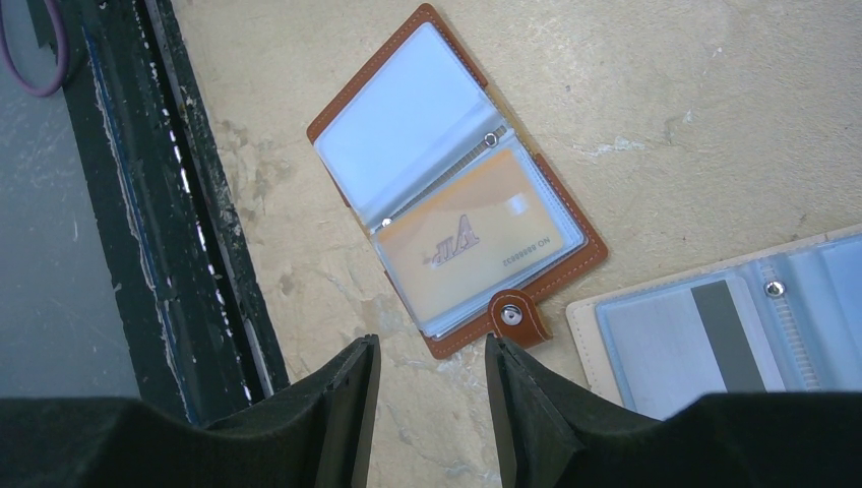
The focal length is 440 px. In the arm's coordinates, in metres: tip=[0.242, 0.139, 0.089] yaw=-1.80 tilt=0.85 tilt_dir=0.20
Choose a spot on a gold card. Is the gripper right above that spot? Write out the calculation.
Gold card: at (473, 245)
Spot straight below the gripper: (490, 299)
Error right in the image ≈ -0.015 m
Error up in the image ≈ 0.023 m
Image right, in the arm's axes = (cos(yaw), sin(yaw)) = (cos(-1.80), sin(-1.80)) = (-0.227, -0.974)
Image up, in the arm's axes = (-sin(yaw), cos(yaw)) = (0.974, -0.227)
Move = error right · image right + error up · image up = -0.015 · (-0.227, -0.974) + 0.023 · (0.974, -0.227) = (0.026, 0.009) m
Target = tip + move = (0.242, 0.139) + (0.026, 0.009) = (0.268, 0.148) m
Distance to move = √(0.026² + 0.009²) = 0.028 m
Lined up (within 0.02 m)? 0.028 ≥ 0.02, so no
